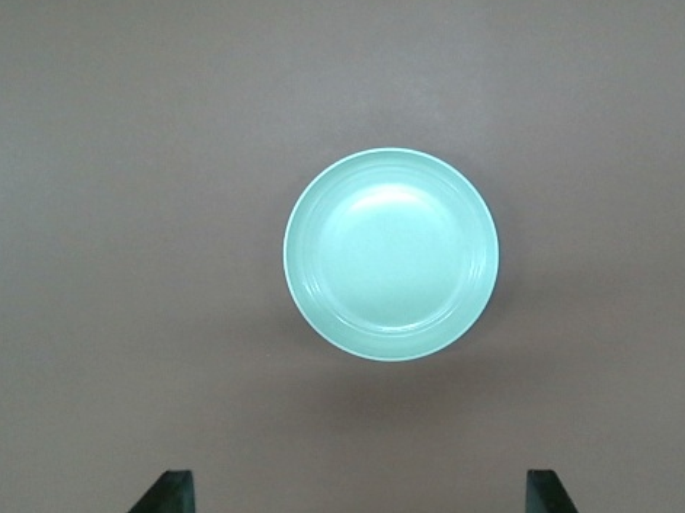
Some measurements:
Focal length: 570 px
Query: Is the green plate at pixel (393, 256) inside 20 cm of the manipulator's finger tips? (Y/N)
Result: N
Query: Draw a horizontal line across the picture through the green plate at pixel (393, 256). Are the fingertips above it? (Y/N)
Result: N
